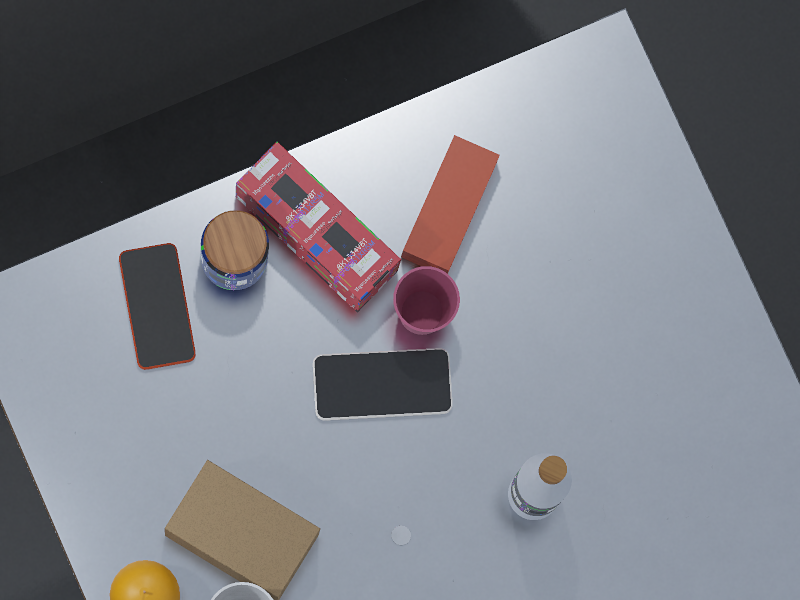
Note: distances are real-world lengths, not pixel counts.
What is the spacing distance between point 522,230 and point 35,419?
0.613 m

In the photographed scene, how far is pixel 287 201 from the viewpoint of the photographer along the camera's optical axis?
3.993m

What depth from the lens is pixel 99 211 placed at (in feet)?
15.884

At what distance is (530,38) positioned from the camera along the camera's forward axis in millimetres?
4921

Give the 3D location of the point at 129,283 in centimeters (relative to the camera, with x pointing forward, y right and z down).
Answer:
(403.7, -31.6, -1.9)

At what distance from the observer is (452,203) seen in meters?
4.042

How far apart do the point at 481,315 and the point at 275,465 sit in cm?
30.0

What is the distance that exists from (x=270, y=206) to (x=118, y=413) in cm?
29.9

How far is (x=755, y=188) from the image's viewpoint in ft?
16.081

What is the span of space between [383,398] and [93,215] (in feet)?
3.073

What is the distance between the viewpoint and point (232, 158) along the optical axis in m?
4.866

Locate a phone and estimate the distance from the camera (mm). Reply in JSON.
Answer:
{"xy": [157, 306], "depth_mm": 4035}

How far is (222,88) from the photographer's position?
16.020 feet

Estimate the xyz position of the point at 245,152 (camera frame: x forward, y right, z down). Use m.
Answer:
(4.868, -0.217, -0.207)

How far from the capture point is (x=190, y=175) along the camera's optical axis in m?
4.858
